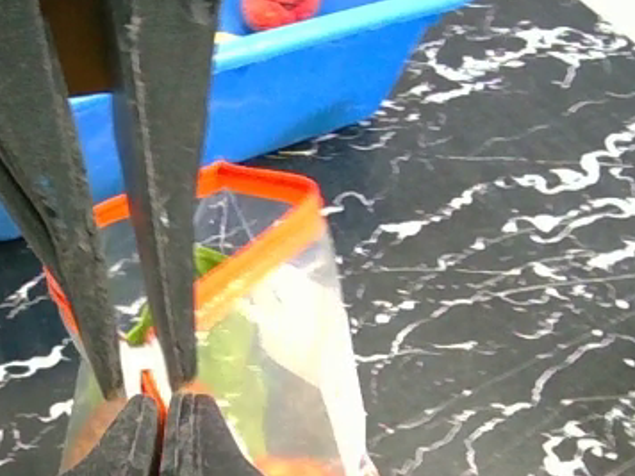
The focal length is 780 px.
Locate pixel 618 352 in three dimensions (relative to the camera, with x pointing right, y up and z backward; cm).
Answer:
(19.1, -7.5, -52.4)

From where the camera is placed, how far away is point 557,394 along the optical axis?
1.606 feet

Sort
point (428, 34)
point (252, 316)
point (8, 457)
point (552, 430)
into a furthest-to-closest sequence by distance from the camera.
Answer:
point (428, 34) > point (552, 430) > point (8, 457) > point (252, 316)

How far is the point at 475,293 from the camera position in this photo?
1.743 feet

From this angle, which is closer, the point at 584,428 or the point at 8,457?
the point at 8,457

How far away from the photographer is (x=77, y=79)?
0.18m

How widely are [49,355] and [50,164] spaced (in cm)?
32.1

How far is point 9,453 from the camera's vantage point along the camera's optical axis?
1.261ft

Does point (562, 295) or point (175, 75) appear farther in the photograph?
point (562, 295)

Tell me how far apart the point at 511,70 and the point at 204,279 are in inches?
23.29

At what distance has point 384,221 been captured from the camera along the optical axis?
558 mm

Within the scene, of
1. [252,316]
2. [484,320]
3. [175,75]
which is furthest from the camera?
[484,320]

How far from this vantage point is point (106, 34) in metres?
0.17

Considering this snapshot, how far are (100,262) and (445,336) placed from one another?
1.245 feet

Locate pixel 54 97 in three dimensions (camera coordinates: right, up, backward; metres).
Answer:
(-0.046, 0.025, -0.134)

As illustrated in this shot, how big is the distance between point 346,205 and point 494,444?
0.640 feet

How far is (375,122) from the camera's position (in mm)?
630

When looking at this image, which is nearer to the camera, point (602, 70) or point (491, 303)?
point (491, 303)

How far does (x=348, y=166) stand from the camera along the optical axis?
0.59m

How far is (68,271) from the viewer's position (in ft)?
0.47

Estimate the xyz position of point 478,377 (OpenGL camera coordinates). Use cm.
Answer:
(9.7, -8.6, -48.6)

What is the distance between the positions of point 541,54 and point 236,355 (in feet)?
2.08
